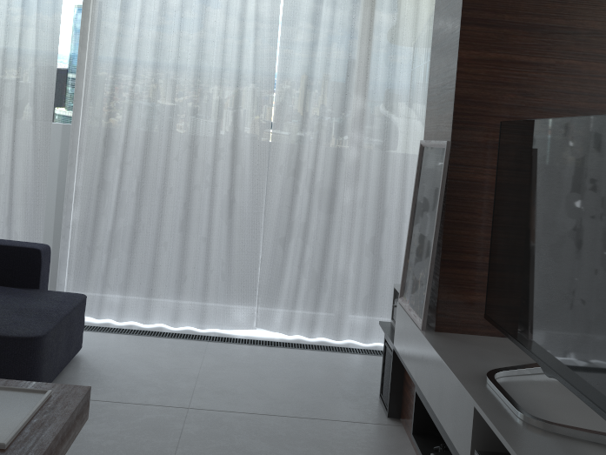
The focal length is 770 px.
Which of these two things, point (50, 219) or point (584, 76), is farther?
point (50, 219)

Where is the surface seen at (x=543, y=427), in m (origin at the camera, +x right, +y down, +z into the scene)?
(0.59, 0.49, 2.00)

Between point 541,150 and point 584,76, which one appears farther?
point 584,76

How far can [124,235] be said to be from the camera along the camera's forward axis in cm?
454

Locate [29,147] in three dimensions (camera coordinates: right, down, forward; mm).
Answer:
(-1627, -470, 4492)

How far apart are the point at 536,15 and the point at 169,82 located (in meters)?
2.33

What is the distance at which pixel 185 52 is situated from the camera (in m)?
4.42

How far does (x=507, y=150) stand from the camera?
2.65 metres

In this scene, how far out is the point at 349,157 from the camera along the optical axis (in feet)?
14.9

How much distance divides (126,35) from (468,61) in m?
2.30

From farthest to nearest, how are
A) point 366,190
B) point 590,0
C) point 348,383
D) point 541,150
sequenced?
1. point 366,190
2. point 348,383
3. point 590,0
4. point 541,150

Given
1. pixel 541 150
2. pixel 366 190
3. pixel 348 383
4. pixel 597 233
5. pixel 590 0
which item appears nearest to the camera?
pixel 597 233

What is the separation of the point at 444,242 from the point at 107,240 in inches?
92.0

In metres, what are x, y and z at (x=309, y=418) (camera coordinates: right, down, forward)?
(0.02, 0.79, 3.37)

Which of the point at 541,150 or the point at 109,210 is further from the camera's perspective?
the point at 109,210

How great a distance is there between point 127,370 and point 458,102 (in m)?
2.03

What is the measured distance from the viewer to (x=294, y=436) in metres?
3.16

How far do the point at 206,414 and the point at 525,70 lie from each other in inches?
73.9

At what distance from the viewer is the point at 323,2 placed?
14.5ft

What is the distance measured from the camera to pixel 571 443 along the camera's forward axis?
1.93 metres

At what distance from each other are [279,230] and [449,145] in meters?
1.88

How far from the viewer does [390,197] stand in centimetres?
458

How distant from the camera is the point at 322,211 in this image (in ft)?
14.9
